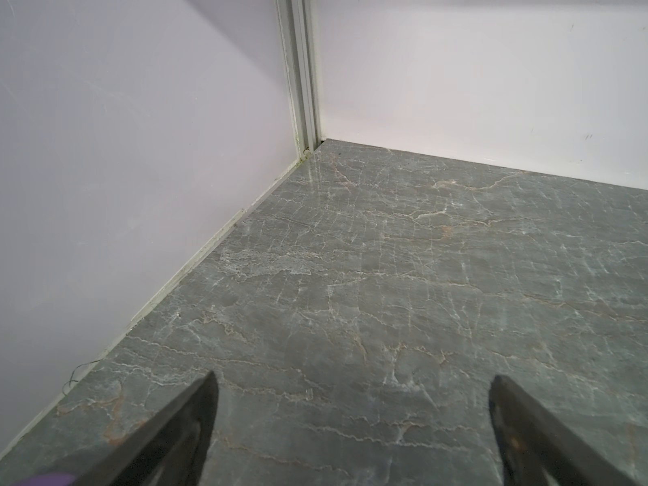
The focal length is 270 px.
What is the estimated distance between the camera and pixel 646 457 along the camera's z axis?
14.1 centimetres

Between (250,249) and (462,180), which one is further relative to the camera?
(462,180)

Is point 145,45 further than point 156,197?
No

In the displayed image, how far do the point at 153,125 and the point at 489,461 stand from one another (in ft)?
1.168

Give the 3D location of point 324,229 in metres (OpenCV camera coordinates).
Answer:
(0.002, -0.014, 0.301)

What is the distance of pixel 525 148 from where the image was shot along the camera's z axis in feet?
1.157

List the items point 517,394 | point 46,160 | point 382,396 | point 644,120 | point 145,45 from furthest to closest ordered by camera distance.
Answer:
point 644,120, point 145,45, point 46,160, point 382,396, point 517,394

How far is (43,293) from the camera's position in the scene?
0.229 metres

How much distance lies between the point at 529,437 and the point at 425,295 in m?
0.164

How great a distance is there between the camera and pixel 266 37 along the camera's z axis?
0.366m

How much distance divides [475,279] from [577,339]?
79mm

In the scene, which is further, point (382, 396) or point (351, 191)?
point (351, 191)

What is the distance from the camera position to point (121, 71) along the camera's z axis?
23.9 cm

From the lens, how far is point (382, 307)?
22.6 centimetres

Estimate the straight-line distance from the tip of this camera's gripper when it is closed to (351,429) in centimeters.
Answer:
9.5

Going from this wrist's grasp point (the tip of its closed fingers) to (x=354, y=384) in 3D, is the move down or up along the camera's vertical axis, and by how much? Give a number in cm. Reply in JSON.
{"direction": "down", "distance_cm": 4.1}

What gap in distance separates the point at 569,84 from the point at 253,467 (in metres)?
0.465

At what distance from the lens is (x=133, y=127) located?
25.6cm

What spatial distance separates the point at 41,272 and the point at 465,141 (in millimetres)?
475

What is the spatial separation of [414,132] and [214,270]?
1.092 feet

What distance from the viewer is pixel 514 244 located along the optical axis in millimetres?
260

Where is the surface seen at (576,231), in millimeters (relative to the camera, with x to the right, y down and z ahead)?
(264, -12, 264)

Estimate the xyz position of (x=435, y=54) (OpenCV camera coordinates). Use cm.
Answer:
(14.5, -22.9, 34.2)

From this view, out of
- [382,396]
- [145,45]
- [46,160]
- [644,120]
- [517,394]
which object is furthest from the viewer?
[644,120]

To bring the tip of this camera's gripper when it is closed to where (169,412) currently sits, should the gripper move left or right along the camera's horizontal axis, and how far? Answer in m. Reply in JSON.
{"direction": "left", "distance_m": 0.047}

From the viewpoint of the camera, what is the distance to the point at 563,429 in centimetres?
6.4

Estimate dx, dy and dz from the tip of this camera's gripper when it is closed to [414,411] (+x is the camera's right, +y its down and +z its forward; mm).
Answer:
(52, 51, 77)
